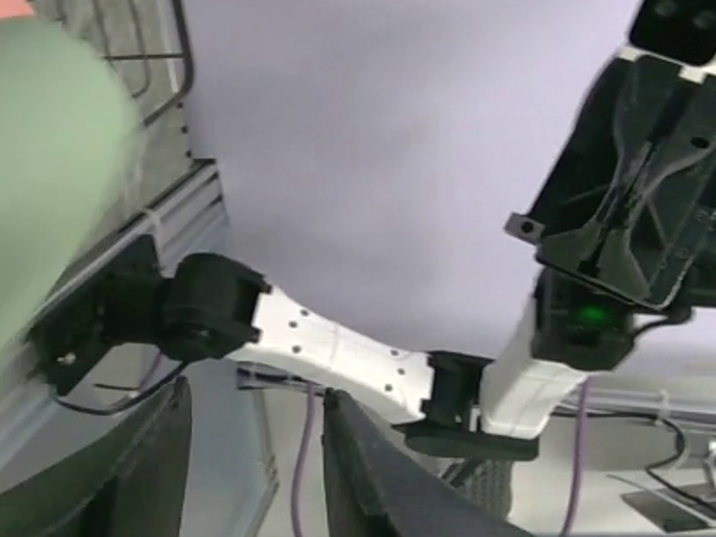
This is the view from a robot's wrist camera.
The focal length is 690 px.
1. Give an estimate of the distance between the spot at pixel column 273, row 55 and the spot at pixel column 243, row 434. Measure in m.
0.524 m
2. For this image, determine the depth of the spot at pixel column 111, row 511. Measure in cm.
7.8 cm
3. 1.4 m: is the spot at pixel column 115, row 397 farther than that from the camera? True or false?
false
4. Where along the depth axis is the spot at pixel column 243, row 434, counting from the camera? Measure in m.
0.983 m
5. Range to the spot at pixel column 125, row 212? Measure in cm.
66.6 cm
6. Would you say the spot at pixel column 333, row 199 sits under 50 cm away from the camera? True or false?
false
